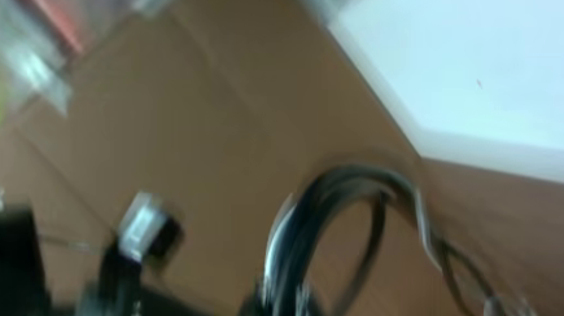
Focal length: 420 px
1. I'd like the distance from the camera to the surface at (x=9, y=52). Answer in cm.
80.5
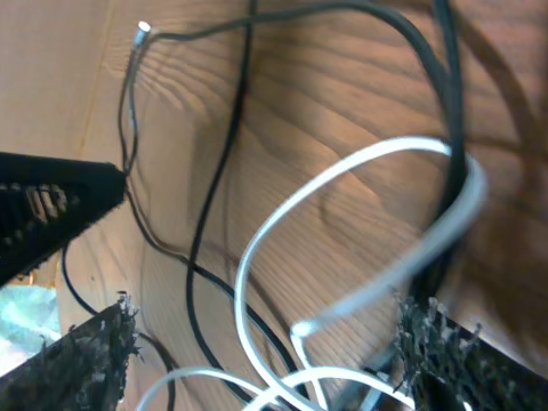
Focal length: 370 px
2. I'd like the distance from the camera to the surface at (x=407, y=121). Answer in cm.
13.9
